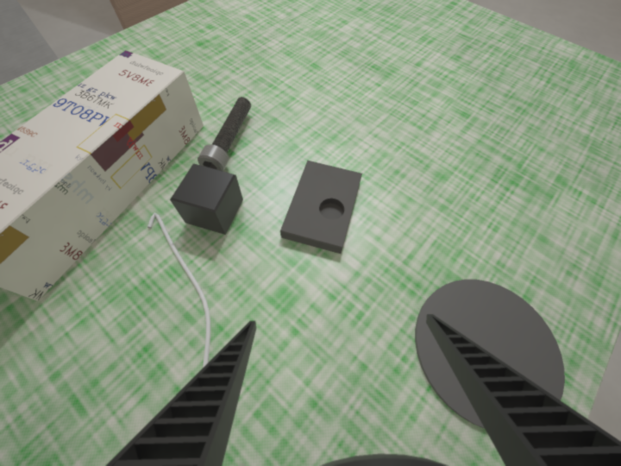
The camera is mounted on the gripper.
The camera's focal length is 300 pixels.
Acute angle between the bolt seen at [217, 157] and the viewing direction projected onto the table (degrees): 12 deg
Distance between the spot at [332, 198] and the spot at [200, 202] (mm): 108 mm
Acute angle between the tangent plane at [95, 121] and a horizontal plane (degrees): 0 deg
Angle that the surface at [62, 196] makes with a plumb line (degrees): 0 deg
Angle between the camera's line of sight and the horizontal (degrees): 61 deg
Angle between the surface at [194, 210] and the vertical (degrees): 1 deg
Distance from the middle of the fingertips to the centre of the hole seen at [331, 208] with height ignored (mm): 111 mm
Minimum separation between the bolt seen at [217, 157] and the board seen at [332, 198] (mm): 70 mm
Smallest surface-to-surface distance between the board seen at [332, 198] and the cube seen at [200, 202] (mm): 44 mm
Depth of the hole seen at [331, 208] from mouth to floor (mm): 8 mm
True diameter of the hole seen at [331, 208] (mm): 22 mm
